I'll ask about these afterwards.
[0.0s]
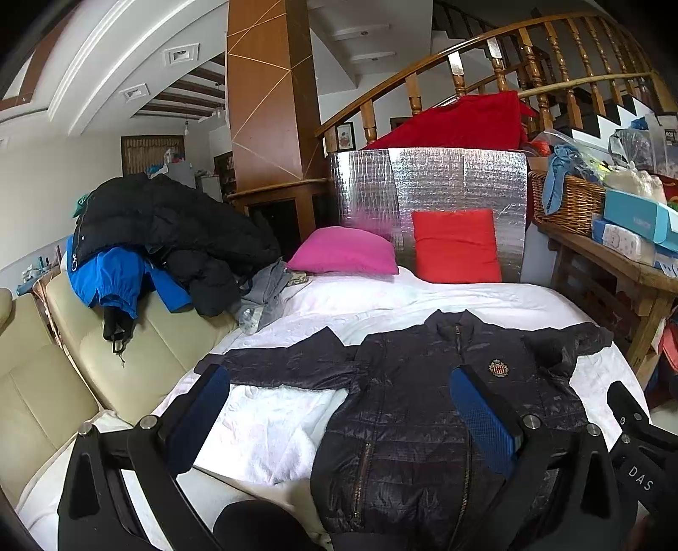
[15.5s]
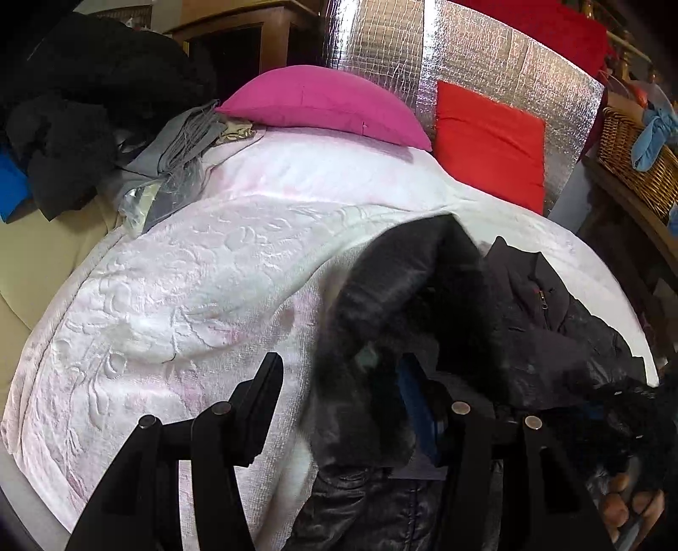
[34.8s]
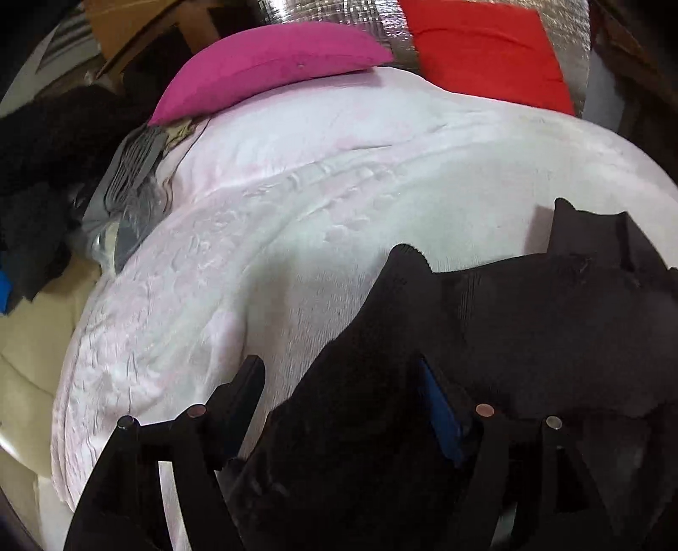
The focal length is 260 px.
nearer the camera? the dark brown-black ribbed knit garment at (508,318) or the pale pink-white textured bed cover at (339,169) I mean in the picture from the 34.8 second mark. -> The dark brown-black ribbed knit garment.
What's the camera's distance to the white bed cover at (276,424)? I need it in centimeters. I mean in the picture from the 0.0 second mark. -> About 44.7 cm.
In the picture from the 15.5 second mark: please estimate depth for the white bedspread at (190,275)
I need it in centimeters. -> About 30.0 cm.
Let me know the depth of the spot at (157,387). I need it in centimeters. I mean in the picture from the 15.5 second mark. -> About 19.7 cm.
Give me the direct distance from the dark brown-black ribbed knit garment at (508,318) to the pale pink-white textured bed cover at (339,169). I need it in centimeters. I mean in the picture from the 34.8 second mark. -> About 21.8 cm.
